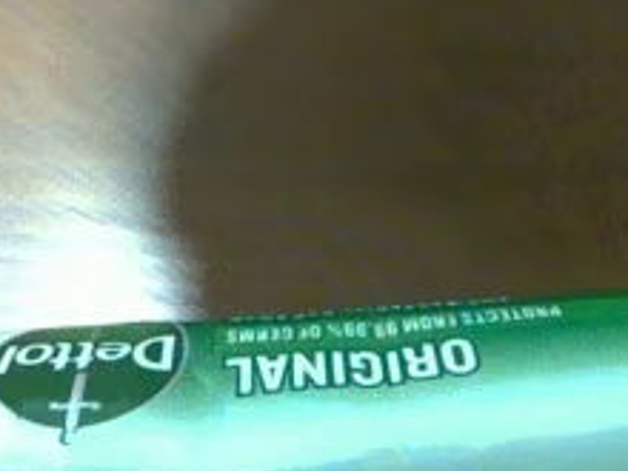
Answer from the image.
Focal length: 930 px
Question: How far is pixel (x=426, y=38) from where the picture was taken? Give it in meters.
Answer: 0.122m

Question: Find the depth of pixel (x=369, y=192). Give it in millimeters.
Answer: 129mm

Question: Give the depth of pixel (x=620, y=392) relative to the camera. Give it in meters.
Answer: 0.072m

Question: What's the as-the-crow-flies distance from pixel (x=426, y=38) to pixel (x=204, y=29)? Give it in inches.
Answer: 1.2in

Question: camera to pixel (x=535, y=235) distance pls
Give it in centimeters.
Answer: 12.6cm

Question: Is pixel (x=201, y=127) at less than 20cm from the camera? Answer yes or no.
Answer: yes

